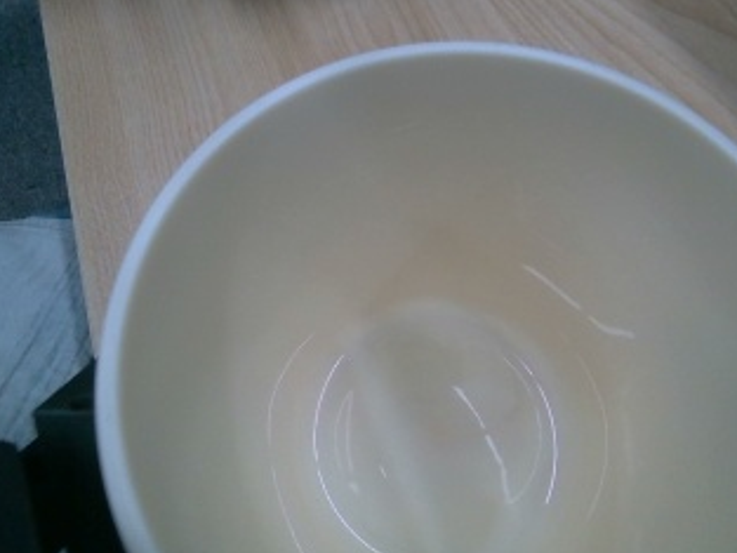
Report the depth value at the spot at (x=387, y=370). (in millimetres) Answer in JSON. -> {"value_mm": 113}
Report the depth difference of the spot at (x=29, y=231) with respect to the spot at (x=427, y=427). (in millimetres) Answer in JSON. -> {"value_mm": 152}
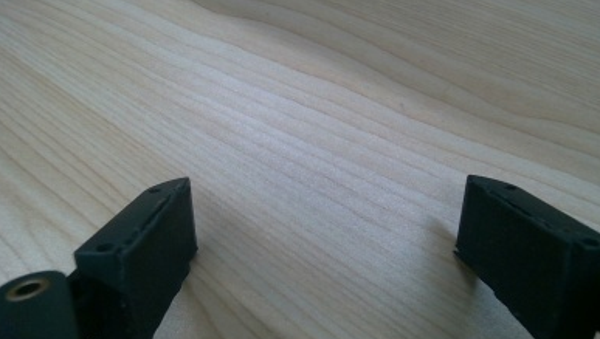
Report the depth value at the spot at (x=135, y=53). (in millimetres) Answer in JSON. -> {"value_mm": 142}
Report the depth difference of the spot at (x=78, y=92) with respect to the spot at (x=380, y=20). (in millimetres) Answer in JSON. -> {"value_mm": -22}
